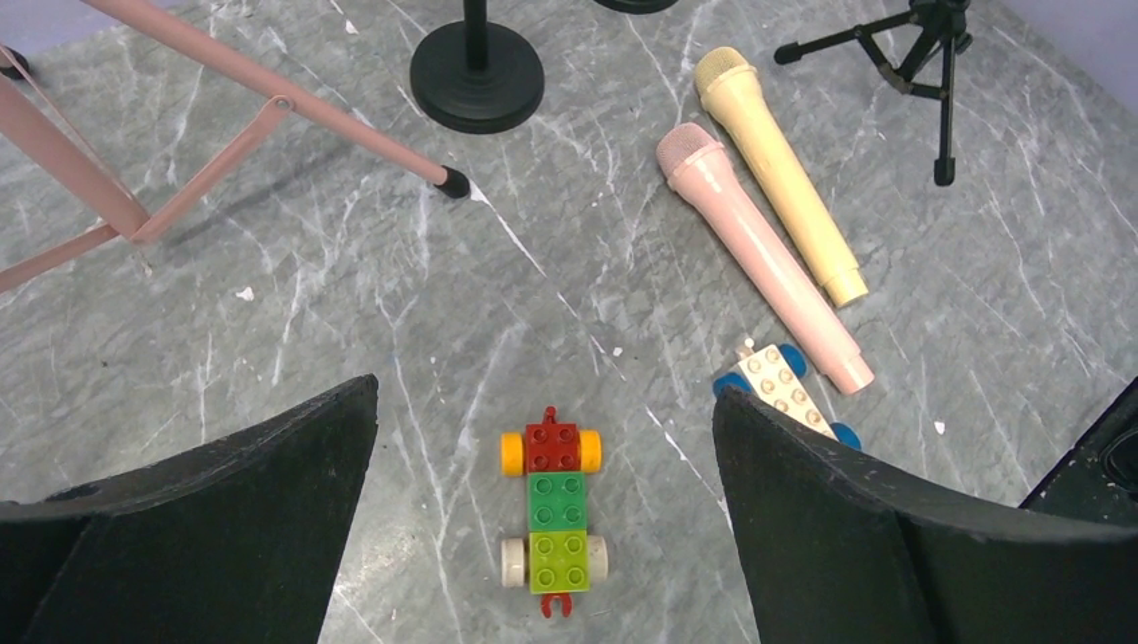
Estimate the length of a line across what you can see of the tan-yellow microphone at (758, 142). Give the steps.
True size ≈ 23.1 cm
Edges: (710, 53), (845, 305)
Apparent size = sqrt((845 - 710)^2 + (305 - 53)^2) = 286 px
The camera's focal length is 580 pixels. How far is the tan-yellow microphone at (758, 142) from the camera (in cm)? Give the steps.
Distance from the camera = focal length * true size / apparent size = 580 * 23.1 / 286 = 46.8 cm
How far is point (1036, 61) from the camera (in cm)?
58.4
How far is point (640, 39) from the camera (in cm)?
52.5
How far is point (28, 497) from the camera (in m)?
0.336
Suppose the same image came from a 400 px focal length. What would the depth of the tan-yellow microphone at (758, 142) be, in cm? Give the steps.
Distance from the camera = focal length * true size / apparent size = 400 * 23.1 / 286 = 32.3 cm
